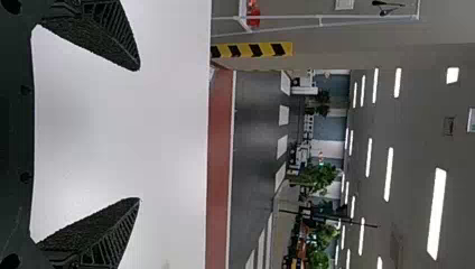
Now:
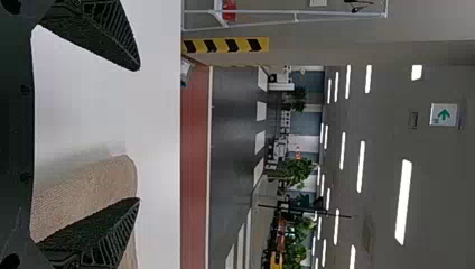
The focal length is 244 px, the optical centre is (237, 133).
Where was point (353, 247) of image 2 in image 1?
[380, 258]
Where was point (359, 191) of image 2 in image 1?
[386, 199]
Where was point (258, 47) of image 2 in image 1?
[281, 52]
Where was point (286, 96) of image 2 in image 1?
[309, 101]
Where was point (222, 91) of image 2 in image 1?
[245, 95]
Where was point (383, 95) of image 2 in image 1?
[414, 100]
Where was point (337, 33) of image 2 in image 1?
[364, 36]
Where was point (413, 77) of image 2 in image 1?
[449, 81]
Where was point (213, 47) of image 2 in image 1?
[237, 52]
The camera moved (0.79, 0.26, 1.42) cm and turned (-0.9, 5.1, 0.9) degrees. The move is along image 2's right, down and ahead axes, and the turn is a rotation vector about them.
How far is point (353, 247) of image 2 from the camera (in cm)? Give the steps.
In image 1: (380, 258)
Lens distortion: small
With the camera's turn undone = (380, 258) rotated by (0.9, -5.1, -0.9) degrees = (353, 246)
Disparity in y = 246 - 247 = -1 px, too small to triangulate
Estimated depth ~ 599.9 cm
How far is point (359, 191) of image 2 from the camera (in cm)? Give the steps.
In image 1: (386, 199)
Lens distortion: small
With the camera's turn undone = (386, 199) rotated by (0.9, -5.1, -0.9) degrees = (358, 190)
Disparity in x = 358 - 359 = -1 px, too small to triangulate
Estimated depth ~ 595.1 cm
